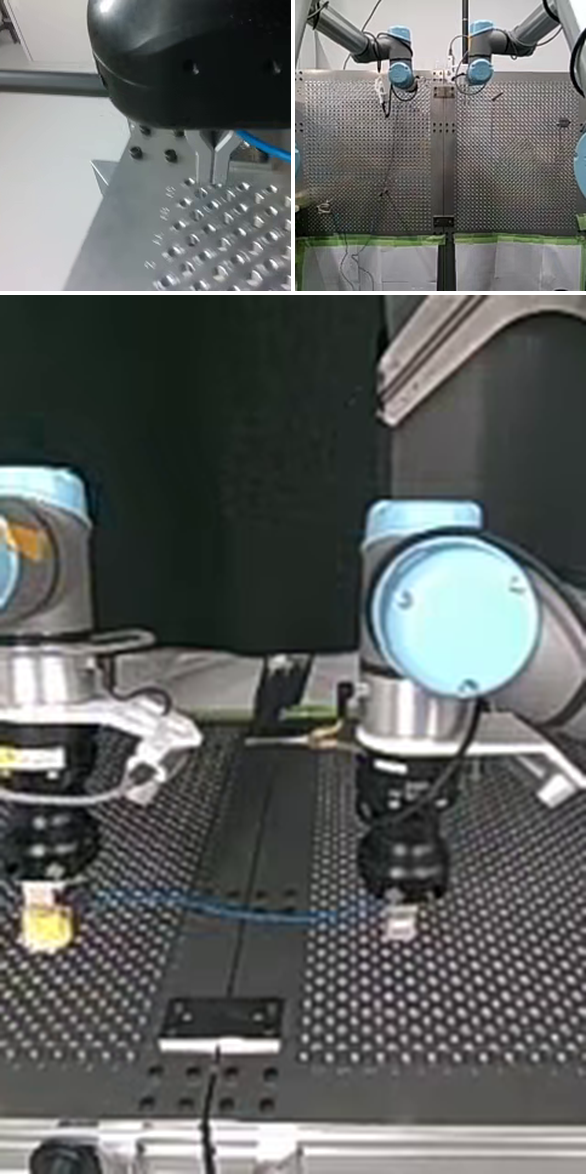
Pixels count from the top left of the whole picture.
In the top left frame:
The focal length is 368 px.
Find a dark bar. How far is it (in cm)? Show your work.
Location: (15, 80)
Endpoints: (15, 91), (16, 71)
Size in pixels = sqrt((16 - 15)**2 + (91 - 71)**2) = 20 px
Real size ~ 2.6 cm
Depth = focal length * real size / size in pixels = 368 * 2.6 / 20 = 47.8 cm
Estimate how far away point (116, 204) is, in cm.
26.6
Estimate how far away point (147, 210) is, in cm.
25.9
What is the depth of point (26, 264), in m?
1.025
